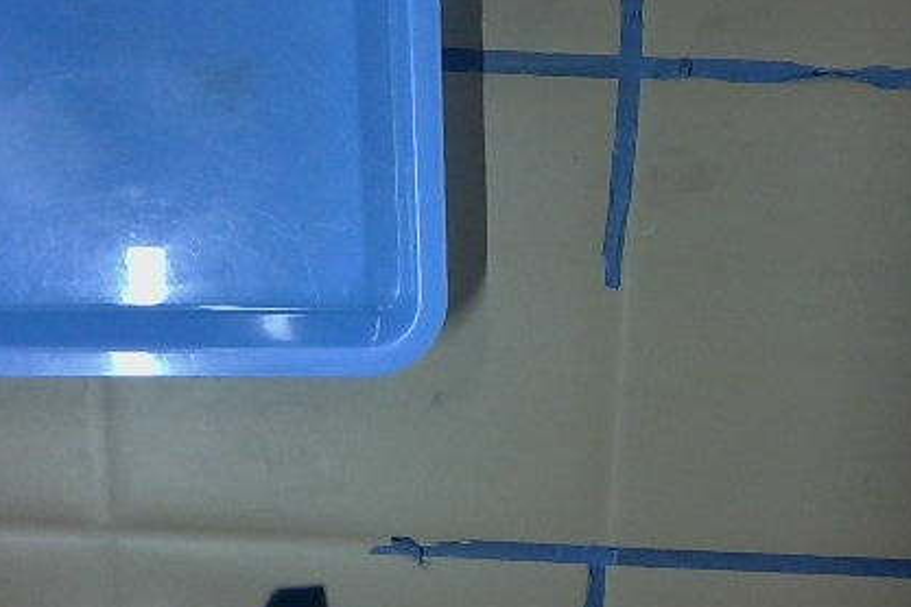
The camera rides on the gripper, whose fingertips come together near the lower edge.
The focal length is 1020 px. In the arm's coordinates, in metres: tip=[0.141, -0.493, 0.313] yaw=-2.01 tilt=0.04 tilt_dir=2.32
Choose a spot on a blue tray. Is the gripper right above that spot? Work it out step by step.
Blue tray: at (147, 18)
Going straight down, the gripper lands at: (593, 263)
Gap right in the image: about -0.195 m
Gap up in the image: about 0.117 m
Image right, in the arm's axes = (cos(yaw), sin(yaw)) = (cos(-2.01), sin(-2.01)) = (-0.425, -0.905)
Image up, in the arm's axes = (-sin(yaw), cos(yaw)) = (0.905, -0.425)
Move = gap right * image right + gap up * image up = -0.195 * (-0.425, -0.905) + 0.117 * (0.905, -0.425) = (0.189, 0.127) m
New position = tip + move = (0.141, -0.493) + (0.189, 0.127) = (0.330, -0.366) m
Distance to move = sqrt(0.189^2 + 0.127^2) = 0.228 m
Lined up (within 0.02 m)? 0.228 >= 0.02, so no
